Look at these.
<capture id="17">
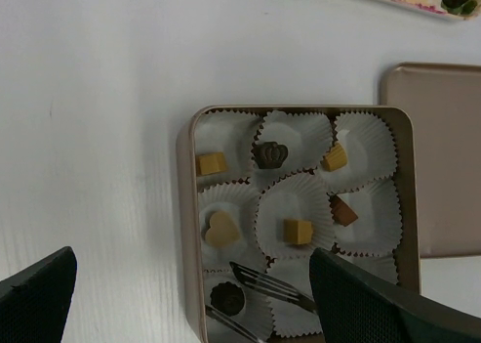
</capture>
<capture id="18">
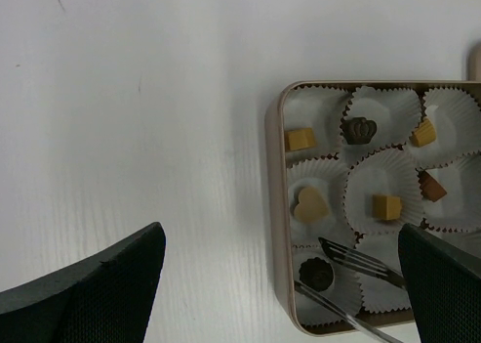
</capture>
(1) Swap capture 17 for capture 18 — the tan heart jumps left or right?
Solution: Right
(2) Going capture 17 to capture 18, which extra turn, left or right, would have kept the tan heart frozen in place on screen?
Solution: Right
